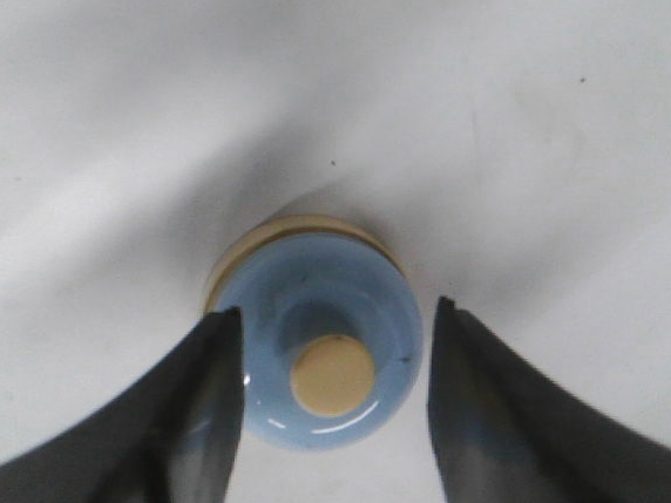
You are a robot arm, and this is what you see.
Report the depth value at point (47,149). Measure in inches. 6.0 inches
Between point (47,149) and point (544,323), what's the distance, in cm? 15.8 centimeters
